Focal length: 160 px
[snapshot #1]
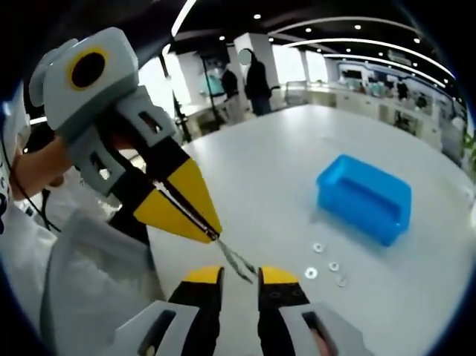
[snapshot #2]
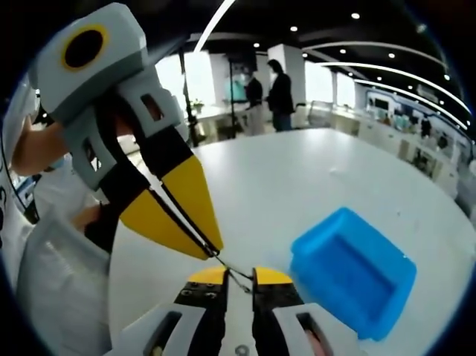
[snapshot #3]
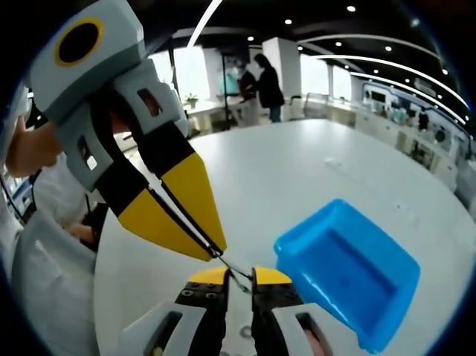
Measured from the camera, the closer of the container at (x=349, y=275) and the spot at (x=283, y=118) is the container at (x=349, y=275).
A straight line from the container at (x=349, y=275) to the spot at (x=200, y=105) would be 268 cm long.
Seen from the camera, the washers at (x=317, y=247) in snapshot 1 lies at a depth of 20 cm.
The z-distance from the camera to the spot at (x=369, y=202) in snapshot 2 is 29 cm.
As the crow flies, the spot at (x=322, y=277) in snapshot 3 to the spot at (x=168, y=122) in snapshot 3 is 22 cm.
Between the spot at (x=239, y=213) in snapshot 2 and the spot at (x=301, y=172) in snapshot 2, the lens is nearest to the spot at (x=239, y=213) in snapshot 2.
